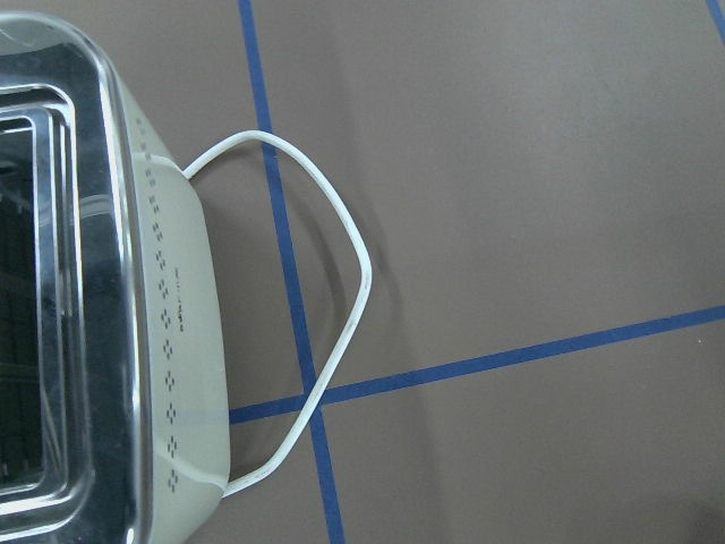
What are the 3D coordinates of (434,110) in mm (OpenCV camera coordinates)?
(58, -133, 427)

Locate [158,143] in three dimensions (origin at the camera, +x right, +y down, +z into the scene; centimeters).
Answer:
(-11.1, -7.1, 28.6)

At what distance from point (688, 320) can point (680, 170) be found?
12.3cm

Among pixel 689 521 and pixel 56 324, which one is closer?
pixel 56 324

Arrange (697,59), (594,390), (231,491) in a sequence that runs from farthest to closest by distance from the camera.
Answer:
(697,59), (594,390), (231,491)

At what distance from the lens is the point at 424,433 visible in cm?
37.1

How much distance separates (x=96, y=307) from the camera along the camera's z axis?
0.20m

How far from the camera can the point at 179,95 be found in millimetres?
419

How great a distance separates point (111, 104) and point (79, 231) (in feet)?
0.18

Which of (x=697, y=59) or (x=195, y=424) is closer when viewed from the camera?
(x=195, y=424)

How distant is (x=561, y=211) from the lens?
1.355 ft

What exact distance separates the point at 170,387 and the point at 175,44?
0.32m

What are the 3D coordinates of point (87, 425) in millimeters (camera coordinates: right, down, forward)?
(-99, 55, 189)

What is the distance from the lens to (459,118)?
427 millimetres

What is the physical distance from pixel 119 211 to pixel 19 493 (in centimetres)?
10.8

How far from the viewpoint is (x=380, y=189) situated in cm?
41.0

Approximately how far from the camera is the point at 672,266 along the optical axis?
16.03 inches

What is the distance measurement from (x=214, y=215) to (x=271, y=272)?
62 mm

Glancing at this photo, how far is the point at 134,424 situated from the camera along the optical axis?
191 millimetres

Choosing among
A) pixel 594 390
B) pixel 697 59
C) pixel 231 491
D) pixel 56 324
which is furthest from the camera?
pixel 697 59

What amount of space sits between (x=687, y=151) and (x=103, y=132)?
1.416ft

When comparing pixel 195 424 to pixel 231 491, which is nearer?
pixel 195 424

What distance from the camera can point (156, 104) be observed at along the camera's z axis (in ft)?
1.37
